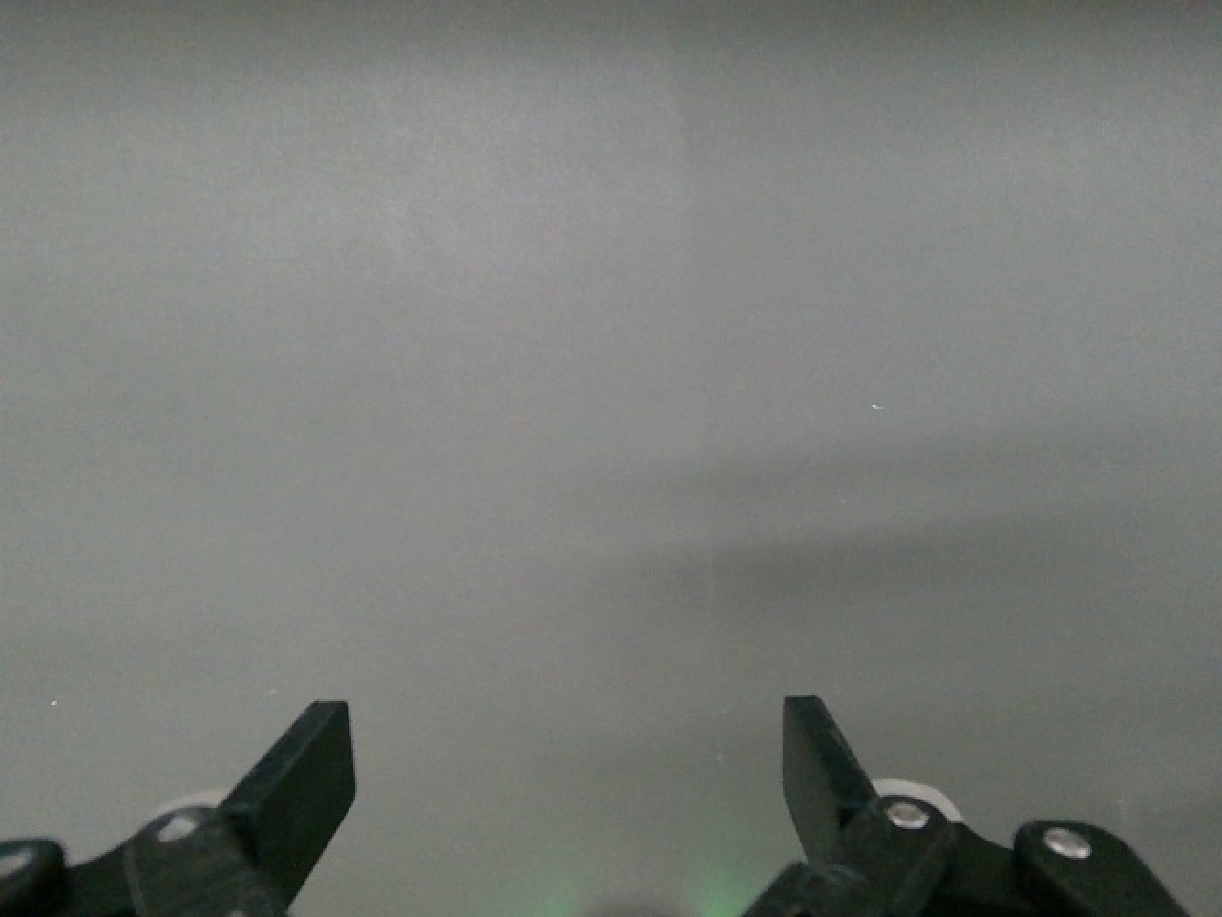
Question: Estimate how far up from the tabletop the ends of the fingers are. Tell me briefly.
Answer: I'd estimate 42.3 centimeters.

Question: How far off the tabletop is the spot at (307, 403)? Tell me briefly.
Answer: Its height is 0.0 centimeters.

